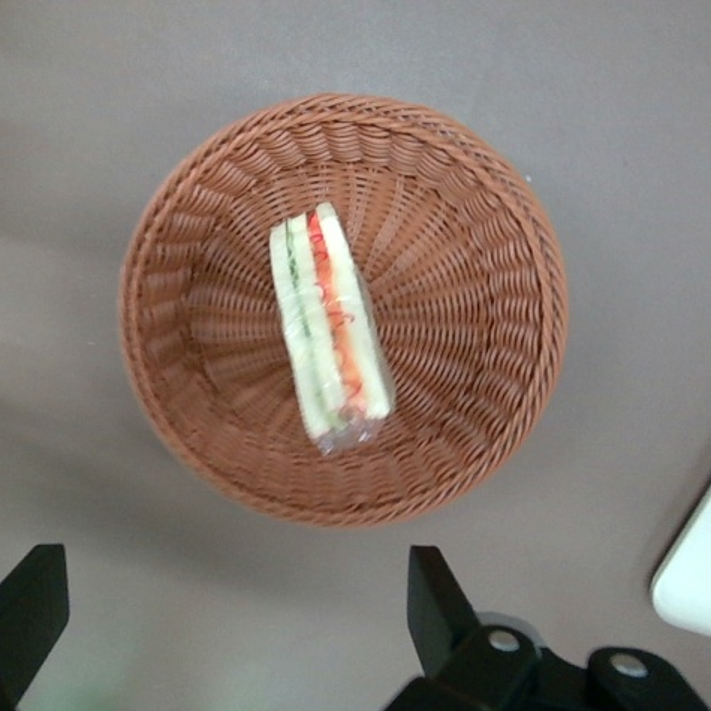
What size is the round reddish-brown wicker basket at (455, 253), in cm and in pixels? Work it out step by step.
Physical span ≈ 28.7 cm
Edge pixels: (120, 309), (566, 309)
Span in the image = 566 - 120 = 446 px
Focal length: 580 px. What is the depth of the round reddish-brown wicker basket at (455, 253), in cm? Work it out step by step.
Distance = focal length * physical span / span in the image = 580 * 28.7 / 446 = 37.3 cm
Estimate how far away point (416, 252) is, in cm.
39.6
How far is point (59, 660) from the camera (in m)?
0.575
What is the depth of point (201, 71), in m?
0.389
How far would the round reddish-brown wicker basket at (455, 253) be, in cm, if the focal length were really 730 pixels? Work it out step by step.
Distance = focal length * physical span / span in the image = 730 * 28.7 / 446 = 47.0 cm
